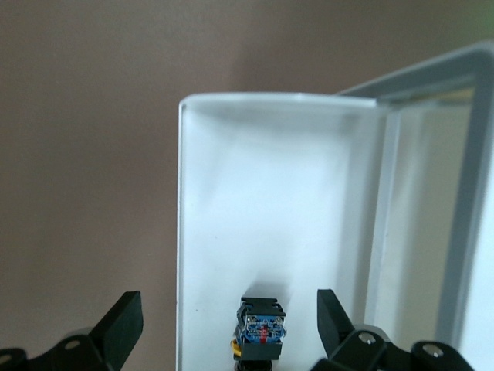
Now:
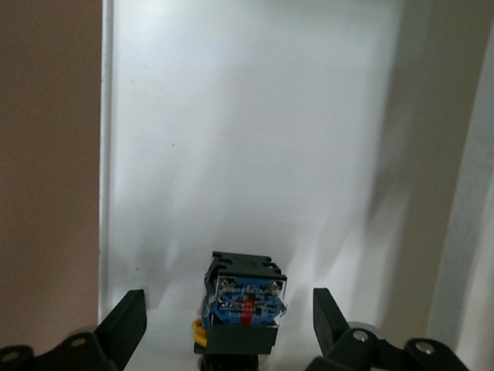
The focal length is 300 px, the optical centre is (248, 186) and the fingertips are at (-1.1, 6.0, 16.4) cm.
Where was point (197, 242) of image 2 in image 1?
[232, 294]
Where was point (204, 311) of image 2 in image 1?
[237, 334]
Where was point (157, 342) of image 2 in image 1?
[210, 353]
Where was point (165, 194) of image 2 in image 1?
[212, 265]
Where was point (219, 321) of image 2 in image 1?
[247, 341]
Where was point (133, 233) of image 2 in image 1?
[194, 289]
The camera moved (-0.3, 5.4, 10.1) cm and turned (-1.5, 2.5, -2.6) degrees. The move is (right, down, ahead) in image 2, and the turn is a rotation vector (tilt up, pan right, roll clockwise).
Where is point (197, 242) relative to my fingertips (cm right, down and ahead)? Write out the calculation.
In image 1: (232, 294)
Lens distortion: small
Corrected for the turn = (232, 294) rotated by (1.5, -2.5, 2.6) degrees = (214, 284)
Parallax in y = 284 - 242 = 42 px
Pixels from centre = 284 - 186 = 98 px
Depth = (focal length · move down - pixels from centre · move ahead) / parallax = (300 · 5.4 - 98 · 10.1) / 42 = (1620 - 989.8) / 42 = 630.2 / 42 = 15.0 cm
Right of the camera = (x - centre x) · depth / focal length = (197 - 248) · 15.0 / 300 = -2.5 cm
Down from the camera = (y - centre y) · depth / focal length = (242 - 186) · 15.0 / 300 = 2.8 cm
Offset = (right, down, depth) - fingertips = (-2.5, 2.8, 15.0) - (-1.1, 6.0, 16.4) = (-1.4, -3.2, -1.4) cm
Between the fingers? no
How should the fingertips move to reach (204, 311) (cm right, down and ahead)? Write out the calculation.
In image 1: (237, 334)
Lens distortion: small, but the parallax is too slight for a reliable depth
Estimated depth ≈ 14.8 cm
Right of the camera = (x - centre x) · depth / focal length = (204 - 248) · 14.8 / 300 = -2.2 cm
Down from the camera = (y - centre y) · depth / focal length = (311 - 186) · 14.8 / 300 = 6.2 cm
Offset = (right, down, depth) - fingertips = (-2.2, 6.2, 14.8) - (-1.1, 6.0, 16.4) = (-1.1, 0.2, -1.6) cm
Between the fingers? yes
